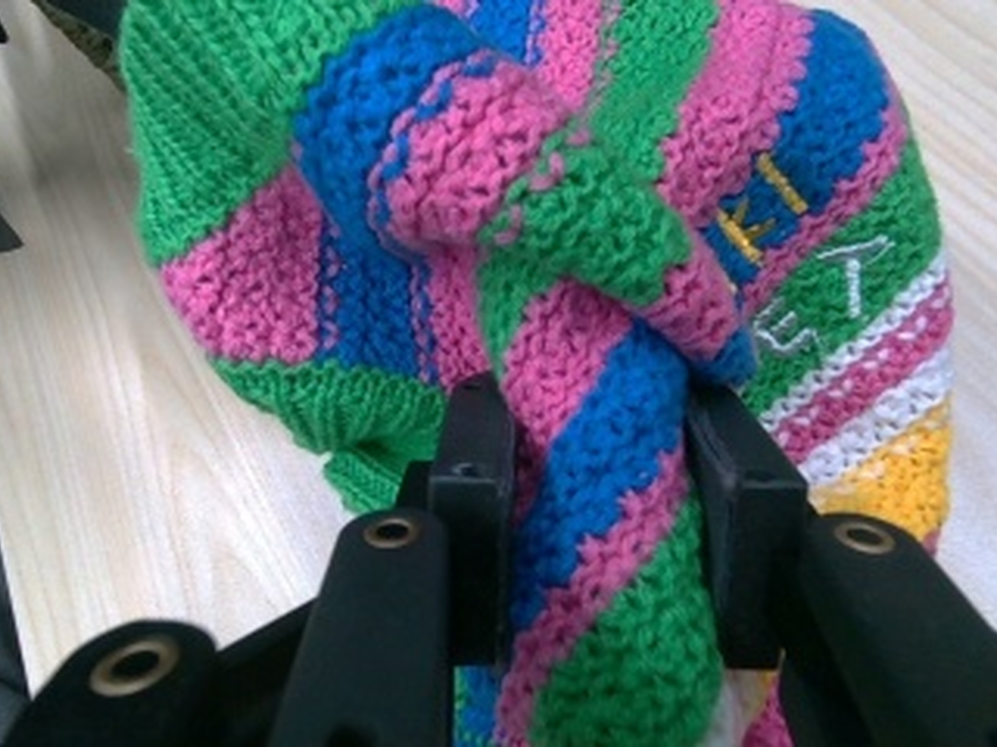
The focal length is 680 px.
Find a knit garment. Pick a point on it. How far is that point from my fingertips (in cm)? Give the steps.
Where the fingertips would meet: at (572, 412), depth ≈ 11.2 cm
Knit garment: at (577, 194), depth ≈ 6.9 cm
Ahead = object depth − fingertip depth = 6.9 − 11.2 = -4.3 cm
Right of the fingertips ≈ -0.3 cm
Down from the fingertips ≈ -2.5 cm
Distance = √(ahead² + right² + down²) = √((-4.3)² + (-0.3)² + (-2.5)²) = 5.0 cm
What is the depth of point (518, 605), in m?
0.077
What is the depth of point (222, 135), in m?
0.075
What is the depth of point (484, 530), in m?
0.070
